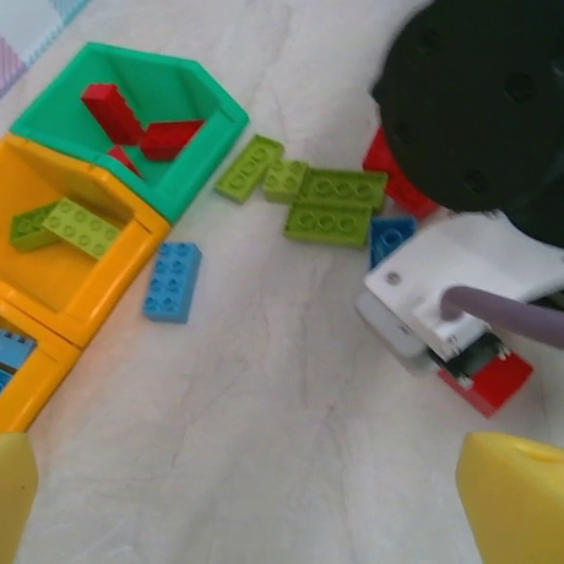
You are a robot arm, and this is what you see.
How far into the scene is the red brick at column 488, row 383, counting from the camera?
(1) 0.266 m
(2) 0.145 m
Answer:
1
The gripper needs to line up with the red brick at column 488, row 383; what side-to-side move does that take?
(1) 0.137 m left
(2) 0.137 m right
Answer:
2
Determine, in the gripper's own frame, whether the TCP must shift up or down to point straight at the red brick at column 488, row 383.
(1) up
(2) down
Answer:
2
